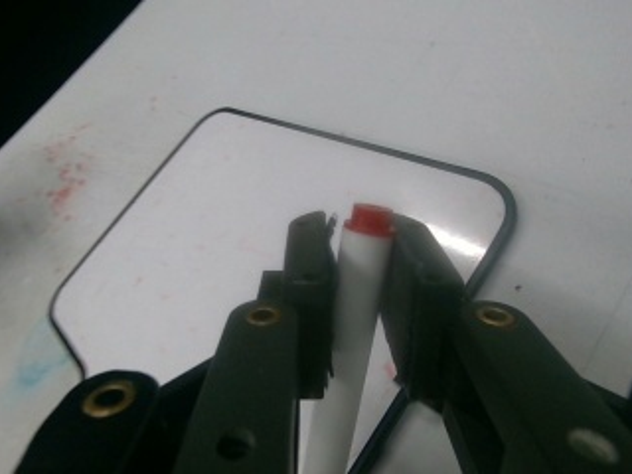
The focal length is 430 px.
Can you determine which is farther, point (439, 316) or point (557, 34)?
point (557, 34)

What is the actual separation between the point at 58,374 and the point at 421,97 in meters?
0.223

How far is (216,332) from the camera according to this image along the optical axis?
0.176 metres

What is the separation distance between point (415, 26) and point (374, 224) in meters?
0.183

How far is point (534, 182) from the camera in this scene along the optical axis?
0.498 ft

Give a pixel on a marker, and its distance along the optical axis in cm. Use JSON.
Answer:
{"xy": [350, 305], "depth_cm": 9.1}

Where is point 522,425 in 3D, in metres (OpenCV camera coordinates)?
(0.024, 0.022, 0.050)

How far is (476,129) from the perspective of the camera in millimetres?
175

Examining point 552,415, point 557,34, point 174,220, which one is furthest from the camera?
point 174,220

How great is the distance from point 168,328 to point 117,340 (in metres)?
0.031

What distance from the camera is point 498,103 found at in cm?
17.7

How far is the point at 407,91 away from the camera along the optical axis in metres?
0.205

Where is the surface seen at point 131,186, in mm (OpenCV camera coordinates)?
(-119, -32, 276)

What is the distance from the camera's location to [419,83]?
205 millimetres

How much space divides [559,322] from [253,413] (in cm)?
10.7

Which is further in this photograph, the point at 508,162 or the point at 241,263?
the point at 241,263

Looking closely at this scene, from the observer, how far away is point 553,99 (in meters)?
0.166

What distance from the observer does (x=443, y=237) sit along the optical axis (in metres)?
0.153
